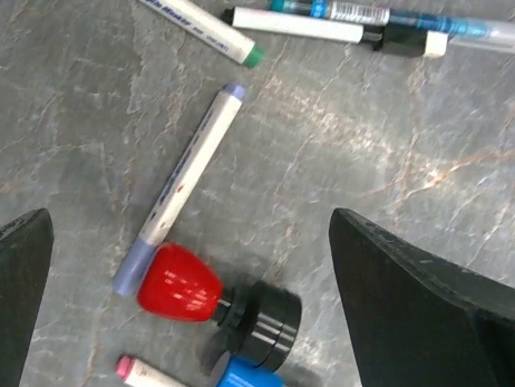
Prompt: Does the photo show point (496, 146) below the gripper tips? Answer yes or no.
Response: No.

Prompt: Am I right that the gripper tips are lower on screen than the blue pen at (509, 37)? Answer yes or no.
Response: Yes.

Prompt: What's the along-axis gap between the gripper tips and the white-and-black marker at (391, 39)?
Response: Something like 12.2 centimeters.

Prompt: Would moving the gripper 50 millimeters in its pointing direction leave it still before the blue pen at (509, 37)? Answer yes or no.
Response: yes

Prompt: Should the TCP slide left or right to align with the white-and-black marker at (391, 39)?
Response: The white-and-black marker at (391, 39)? right.

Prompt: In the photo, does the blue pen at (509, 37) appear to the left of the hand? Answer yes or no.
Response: no

